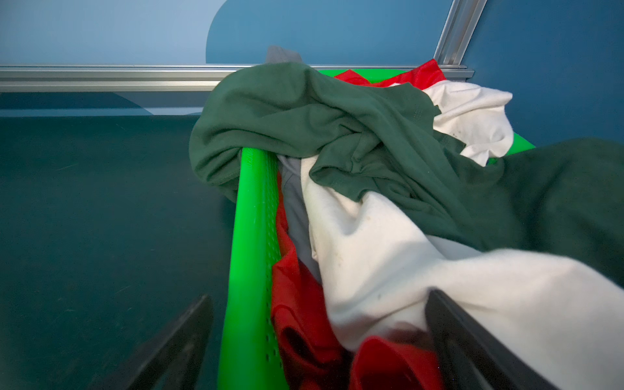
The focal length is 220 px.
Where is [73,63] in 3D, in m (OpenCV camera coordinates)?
(-0.374, -0.177, 0.339)

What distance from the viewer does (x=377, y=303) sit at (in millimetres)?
104

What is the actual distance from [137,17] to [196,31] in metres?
0.078

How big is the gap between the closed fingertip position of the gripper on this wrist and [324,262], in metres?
0.044

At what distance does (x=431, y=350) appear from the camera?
0.304 ft

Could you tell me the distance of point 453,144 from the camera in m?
0.231

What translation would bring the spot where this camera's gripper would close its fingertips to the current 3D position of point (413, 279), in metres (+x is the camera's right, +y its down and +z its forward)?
(0.047, -0.010, 0.006)

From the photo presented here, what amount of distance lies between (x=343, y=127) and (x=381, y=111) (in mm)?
34

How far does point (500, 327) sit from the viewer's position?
0.294 ft

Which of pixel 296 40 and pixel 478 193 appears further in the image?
pixel 296 40

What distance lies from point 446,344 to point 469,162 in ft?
0.581

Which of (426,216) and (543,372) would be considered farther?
(426,216)

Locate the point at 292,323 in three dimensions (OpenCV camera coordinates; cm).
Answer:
(-1.1, 6.5, 10.9)

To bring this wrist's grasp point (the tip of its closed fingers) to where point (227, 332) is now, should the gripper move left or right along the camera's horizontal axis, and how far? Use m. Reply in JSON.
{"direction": "left", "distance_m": 0.038}

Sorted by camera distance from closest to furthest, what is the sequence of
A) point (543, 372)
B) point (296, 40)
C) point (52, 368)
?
point (543, 372)
point (52, 368)
point (296, 40)

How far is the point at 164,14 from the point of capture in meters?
0.310

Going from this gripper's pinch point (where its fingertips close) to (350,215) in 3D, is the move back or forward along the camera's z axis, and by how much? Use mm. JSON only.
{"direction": "forward", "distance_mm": 62}

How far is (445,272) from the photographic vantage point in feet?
0.313

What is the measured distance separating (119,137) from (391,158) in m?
0.428

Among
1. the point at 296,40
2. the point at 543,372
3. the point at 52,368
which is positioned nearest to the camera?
the point at 543,372

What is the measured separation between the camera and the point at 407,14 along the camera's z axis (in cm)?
32.8

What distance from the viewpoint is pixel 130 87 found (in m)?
0.328

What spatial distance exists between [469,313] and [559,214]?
0.133m

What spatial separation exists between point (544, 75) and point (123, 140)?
23.04 inches

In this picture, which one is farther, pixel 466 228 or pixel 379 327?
pixel 466 228

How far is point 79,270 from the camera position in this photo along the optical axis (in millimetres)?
210

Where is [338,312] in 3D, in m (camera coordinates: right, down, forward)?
(0.014, 0.064, 0.117)
